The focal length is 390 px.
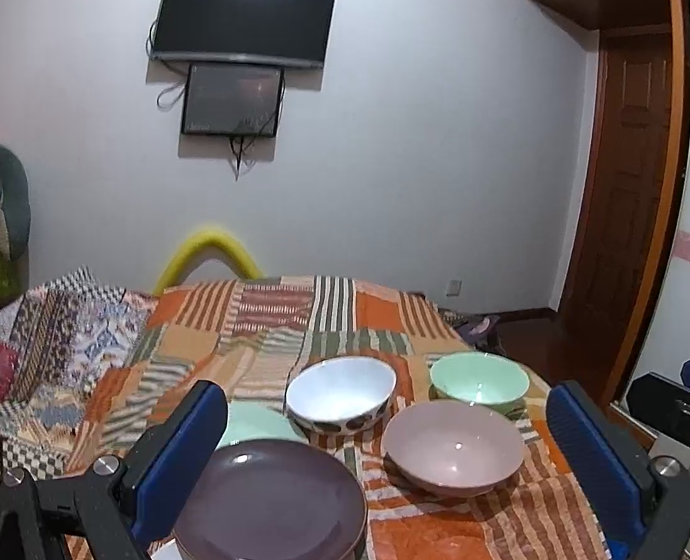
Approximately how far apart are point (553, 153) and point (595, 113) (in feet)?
1.402

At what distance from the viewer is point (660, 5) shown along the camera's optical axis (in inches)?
41.30

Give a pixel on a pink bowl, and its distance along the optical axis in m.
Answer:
[454,454], 0.417 m

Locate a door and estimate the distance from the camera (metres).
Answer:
[627, 181], 1.716 metres

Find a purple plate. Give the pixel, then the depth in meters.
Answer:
(270, 508), 0.338 meters

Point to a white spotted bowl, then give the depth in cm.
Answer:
(341, 393), 53.0 cm

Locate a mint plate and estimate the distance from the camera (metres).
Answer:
(256, 423), 0.474 metres

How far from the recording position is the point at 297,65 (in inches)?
55.30

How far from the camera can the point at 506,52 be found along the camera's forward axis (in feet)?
5.573

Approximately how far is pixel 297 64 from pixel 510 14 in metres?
1.264

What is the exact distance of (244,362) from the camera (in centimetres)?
66.1

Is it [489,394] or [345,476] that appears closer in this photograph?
[345,476]

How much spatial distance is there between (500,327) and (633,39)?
6.678ft

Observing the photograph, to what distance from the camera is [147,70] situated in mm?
1277

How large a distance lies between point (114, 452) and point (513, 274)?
2279 mm

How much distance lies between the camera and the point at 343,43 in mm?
1478

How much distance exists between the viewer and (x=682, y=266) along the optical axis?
0.996 meters

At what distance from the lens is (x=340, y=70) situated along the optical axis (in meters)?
1.520

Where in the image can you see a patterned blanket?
(29, 344)

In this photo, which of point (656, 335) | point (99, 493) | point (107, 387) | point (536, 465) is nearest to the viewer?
point (99, 493)

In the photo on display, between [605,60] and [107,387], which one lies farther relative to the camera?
[605,60]

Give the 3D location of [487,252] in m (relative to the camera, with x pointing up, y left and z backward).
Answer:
(0.158, -0.809, -2.102)

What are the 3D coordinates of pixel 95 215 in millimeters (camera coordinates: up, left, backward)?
(268, 1089, -1404)
